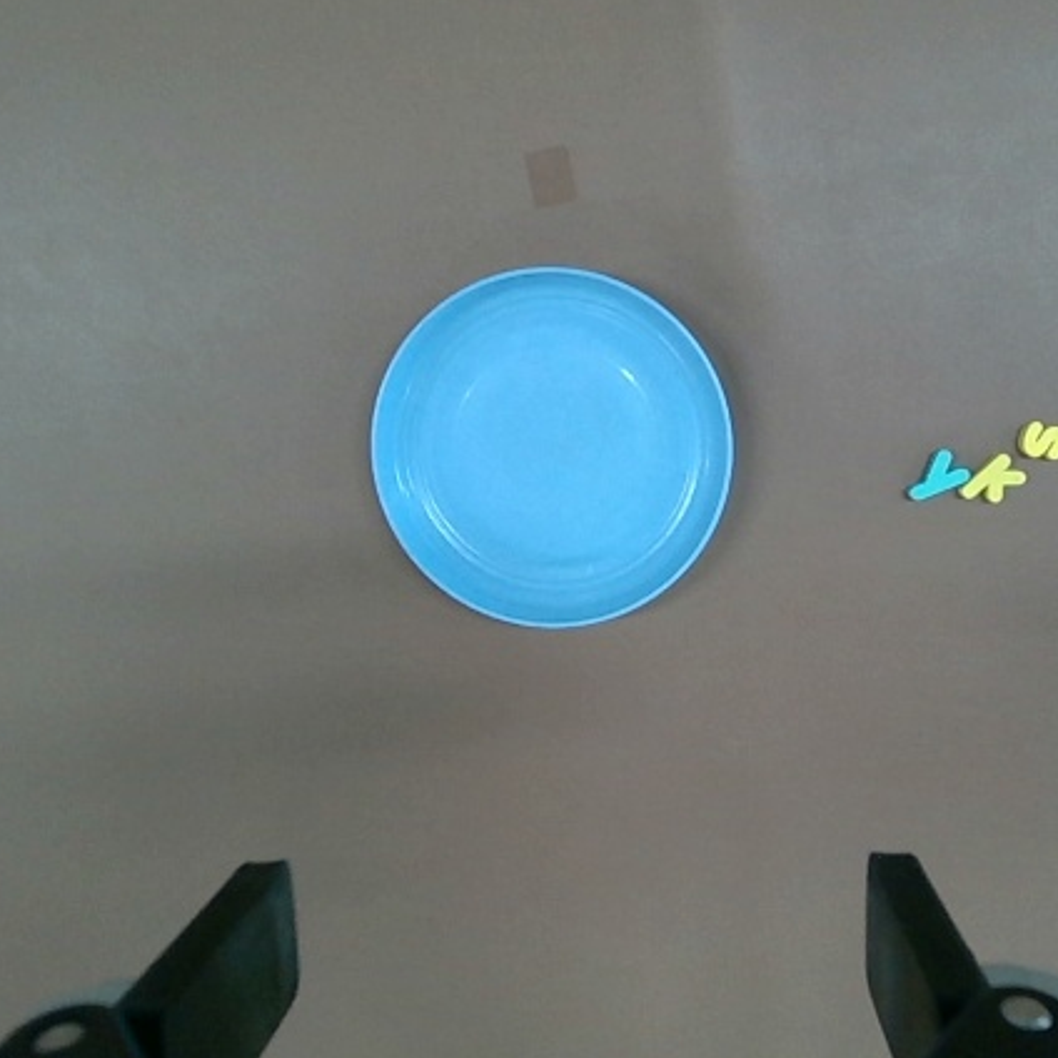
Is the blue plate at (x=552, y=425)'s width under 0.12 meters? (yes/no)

No

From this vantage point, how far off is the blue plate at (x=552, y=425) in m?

From the lens, the blue plate at (x=552, y=425) is about 0.543 meters away.

